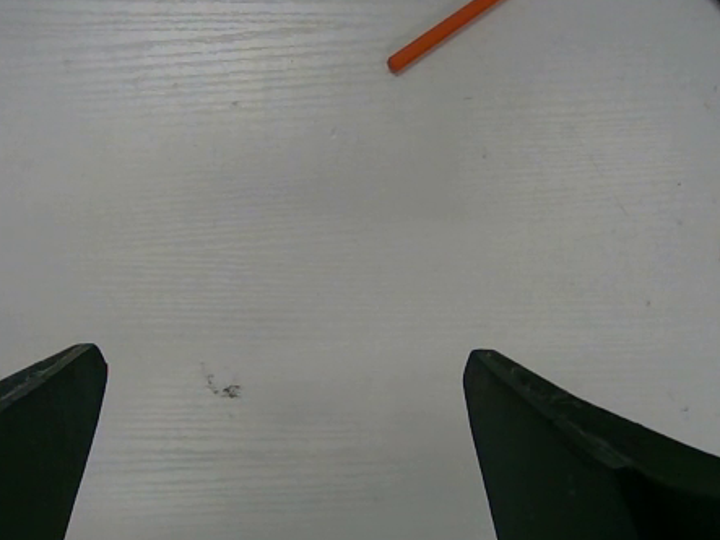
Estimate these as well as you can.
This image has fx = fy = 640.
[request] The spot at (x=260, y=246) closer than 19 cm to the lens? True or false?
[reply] false
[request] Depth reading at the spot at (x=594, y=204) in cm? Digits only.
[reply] 29.3
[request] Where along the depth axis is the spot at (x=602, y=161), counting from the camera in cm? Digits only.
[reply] 29.2
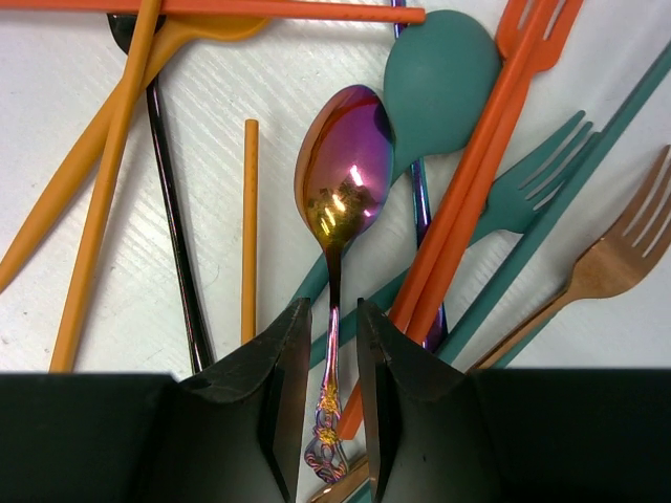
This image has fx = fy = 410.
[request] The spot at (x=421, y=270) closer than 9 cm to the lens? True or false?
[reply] false
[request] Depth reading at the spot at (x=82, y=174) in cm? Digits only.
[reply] 14.8
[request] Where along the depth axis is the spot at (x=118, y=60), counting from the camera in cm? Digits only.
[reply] 14.0
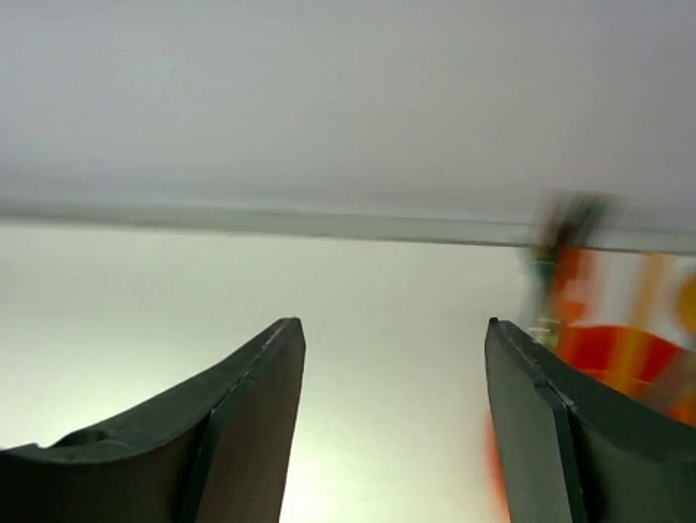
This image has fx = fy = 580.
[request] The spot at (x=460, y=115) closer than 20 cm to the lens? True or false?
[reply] false
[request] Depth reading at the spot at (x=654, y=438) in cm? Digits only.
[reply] 6.8
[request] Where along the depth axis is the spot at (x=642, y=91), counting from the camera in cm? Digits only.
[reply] 37.9
